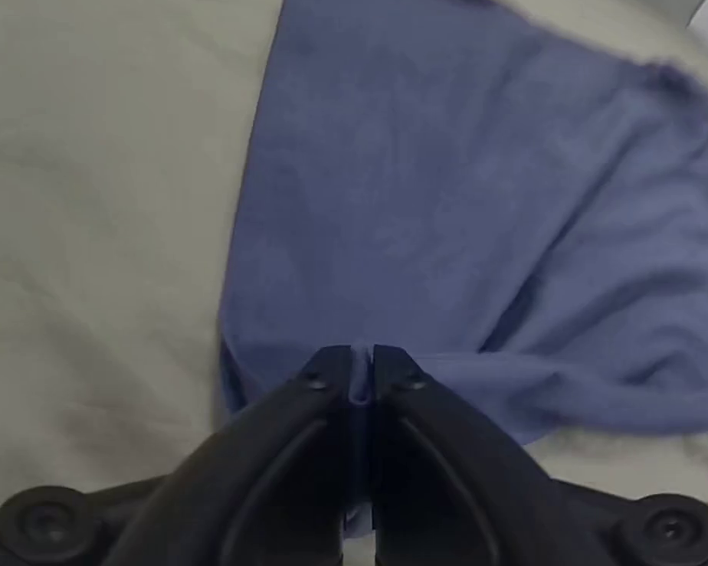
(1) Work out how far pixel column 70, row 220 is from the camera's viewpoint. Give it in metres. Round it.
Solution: About 0.16 m
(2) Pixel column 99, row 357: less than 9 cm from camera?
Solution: Nope
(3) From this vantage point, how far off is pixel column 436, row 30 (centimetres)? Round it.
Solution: About 30 cm
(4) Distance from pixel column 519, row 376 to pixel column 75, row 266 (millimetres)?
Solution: About 184 mm
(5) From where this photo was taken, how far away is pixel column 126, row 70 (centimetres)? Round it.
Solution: About 19 cm
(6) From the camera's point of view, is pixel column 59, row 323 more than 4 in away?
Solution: Yep
